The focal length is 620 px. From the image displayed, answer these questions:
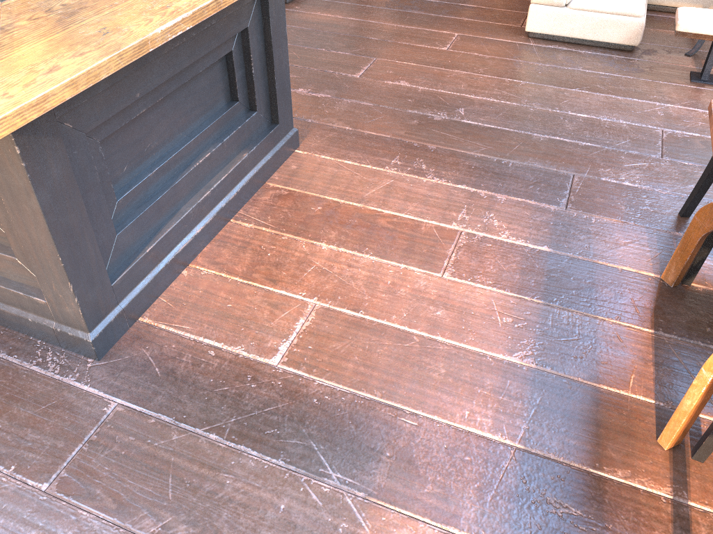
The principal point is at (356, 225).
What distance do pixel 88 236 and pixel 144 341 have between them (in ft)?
1.48

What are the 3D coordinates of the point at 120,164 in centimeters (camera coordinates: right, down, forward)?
(-84, -22, 218)

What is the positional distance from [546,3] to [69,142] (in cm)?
349

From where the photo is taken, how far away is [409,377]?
6.74 ft

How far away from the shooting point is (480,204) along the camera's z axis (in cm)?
283

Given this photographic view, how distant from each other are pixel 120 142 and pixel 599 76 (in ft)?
9.94

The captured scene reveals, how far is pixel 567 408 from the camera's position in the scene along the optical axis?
1.96 m

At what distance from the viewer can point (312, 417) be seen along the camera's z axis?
1.93 m

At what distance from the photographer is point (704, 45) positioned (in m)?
4.34

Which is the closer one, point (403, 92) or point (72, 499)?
point (72, 499)

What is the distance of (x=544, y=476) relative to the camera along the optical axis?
1777mm

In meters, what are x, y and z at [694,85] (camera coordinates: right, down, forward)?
(2.10, -0.87, 3.82)

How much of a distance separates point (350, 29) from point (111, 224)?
2981 mm

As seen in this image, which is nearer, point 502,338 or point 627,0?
point 502,338

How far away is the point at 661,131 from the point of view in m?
3.37

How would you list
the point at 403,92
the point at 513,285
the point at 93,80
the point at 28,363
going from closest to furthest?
the point at 93,80 → the point at 28,363 → the point at 513,285 → the point at 403,92

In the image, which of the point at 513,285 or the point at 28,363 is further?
the point at 513,285

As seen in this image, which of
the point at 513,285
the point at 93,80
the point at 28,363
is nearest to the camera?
the point at 93,80

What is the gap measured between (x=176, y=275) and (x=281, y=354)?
0.60m

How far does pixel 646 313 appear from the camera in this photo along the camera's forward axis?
2.29m

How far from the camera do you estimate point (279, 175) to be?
3.02m

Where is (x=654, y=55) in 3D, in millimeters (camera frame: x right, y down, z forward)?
(2029, -1155, 4190)

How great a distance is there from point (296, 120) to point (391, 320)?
1.60 metres
